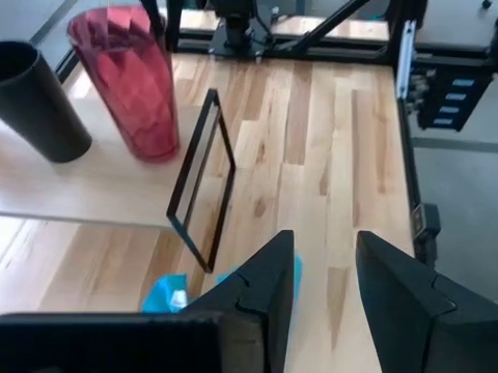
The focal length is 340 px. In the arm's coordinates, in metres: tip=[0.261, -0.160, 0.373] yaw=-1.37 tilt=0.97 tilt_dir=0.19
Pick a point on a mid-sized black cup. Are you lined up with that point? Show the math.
Mid-sized black cup: at (12, 83)
Where the gripper would land if it went straight down: below the picture
Error right in the picture ≈ -0.291 m
Error up in the picture ≈ 0.226 m
Picture right, in the arm's axes = (cos(yaw), sin(yaw)) = (cos(-1.37), sin(-1.37)) = (0.199, -0.980)
Picture up, in the arm's axes = (-sin(yaw), cos(yaw)) = (0.980, 0.199)
Move = error right × picture right + error up × picture up = -0.291 × (0.199, -0.980) + 0.226 × (0.980, 0.199) = (0.164, 0.330) m
Target = tip + move = (0.261, -0.160) + (0.164, 0.330) = (0.425, 0.170) m
Distance to move = √(0.164² + 0.330²) = 0.369 m
Lined up (within 0.02 m)? 0.369 ≥ 0.02, so no
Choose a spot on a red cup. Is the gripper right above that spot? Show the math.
Red cup: at (123, 55)
Where the gripper would land if it went straight down: below the picture
Error right in the picture ≈ -0.169 m
Error up in the picture ≈ 0.225 m
Picture right, in the arm's axes = (cos(yaw), sin(yaw)) = (cos(-1.37), sin(-1.37)) = (0.199, -0.980)
Picture up, in the arm's axes = (-sin(yaw), cos(yaw)) = (0.980, 0.199)
Move = error right × picture right + error up × picture up = -0.169 × (0.199, -0.980) + 0.225 × (0.980, 0.199) = (0.187, 0.210) m
Target = tip + move = (0.261, -0.160) + (0.187, 0.210) = (0.448, 0.050) m
Distance to move = √(0.187² + 0.210²) = 0.281 m
Lined up (within 0.02 m)? 0.281 ≥ 0.02, so no
